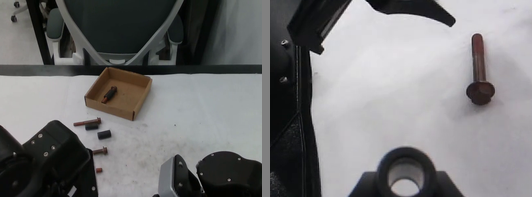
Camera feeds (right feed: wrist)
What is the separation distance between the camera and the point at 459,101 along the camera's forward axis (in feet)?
0.841

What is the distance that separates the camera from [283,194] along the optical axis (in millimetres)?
261

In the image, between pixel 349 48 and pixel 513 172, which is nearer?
pixel 513 172

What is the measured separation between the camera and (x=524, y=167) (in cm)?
20.3

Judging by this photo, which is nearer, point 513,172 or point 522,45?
point 513,172

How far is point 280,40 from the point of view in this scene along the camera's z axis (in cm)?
43.6

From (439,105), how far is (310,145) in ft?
0.391

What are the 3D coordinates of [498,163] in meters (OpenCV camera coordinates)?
(0.064, 0.043, 0.212)

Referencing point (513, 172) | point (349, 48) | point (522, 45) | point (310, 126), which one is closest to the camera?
point (513, 172)

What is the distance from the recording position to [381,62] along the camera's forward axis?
326 mm

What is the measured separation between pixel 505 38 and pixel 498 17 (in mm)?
30

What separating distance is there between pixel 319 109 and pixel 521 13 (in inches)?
8.16

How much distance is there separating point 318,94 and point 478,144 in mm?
179

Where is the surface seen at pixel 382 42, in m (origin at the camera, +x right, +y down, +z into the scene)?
(-0.020, -0.060, 0.348)

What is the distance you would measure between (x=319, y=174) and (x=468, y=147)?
0.123 meters

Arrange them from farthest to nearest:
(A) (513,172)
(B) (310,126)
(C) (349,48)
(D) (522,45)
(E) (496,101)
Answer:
(C) (349,48), (B) (310,126), (D) (522,45), (E) (496,101), (A) (513,172)

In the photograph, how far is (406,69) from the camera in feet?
1.000

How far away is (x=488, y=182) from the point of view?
0.206m

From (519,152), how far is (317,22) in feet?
0.489

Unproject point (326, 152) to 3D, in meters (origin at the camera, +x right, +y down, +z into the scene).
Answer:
(-0.064, 0.046, 0.278)

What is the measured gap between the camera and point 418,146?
245 mm

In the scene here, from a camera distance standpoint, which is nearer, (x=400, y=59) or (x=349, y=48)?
(x=400, y=59)

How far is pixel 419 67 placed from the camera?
0.983 feet
